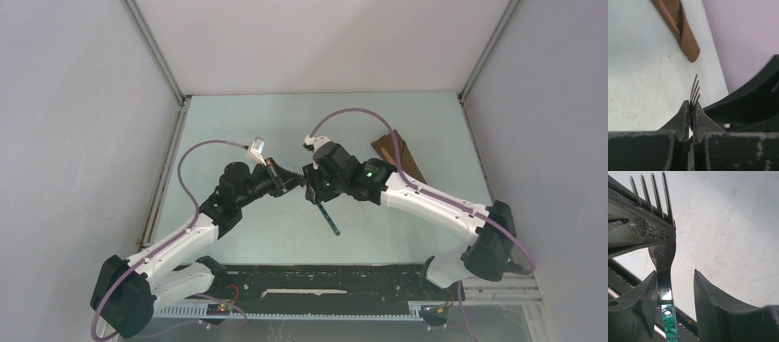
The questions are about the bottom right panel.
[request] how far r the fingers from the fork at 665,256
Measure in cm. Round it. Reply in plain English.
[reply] 3 cm in a straight line.
